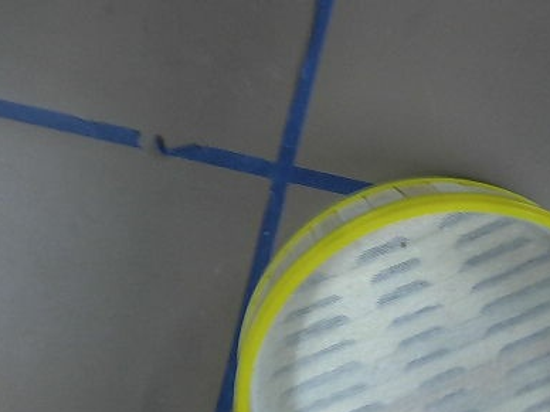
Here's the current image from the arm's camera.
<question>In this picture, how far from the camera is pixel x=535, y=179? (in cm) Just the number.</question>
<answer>38.2</answer>
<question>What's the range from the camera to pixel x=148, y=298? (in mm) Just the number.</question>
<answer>391</answer>
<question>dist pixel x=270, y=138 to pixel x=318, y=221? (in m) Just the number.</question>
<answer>0.055</answer>
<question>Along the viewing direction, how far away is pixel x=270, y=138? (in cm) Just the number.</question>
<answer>37.6</answer>
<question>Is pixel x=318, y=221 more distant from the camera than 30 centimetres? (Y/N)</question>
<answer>Y</answer>
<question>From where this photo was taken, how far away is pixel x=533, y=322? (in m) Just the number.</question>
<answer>0.373</answer>
